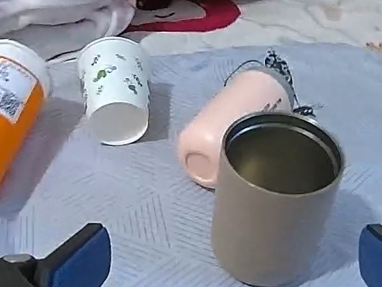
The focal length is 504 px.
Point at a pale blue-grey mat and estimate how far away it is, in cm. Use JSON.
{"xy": [156, 238], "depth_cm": 37.1}
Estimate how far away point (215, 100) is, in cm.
41.9
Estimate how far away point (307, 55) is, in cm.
59.8
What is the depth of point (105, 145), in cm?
44.2
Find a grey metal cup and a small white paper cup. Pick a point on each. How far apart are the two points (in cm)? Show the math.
Grey metal cup: at (274, 200), depth ≈ 28.7 cm
Small white paper cup: at (115, 99), depth ≈ 41.4 cm
Difference in the image plane ≈ 13.7 cm
Depth difference = 41.4 - 28.7 = 12.7 cm
Distance = √(difference in the image plane² + depth difference²) = √(13.7² + 12.7²) = 18.7 cm
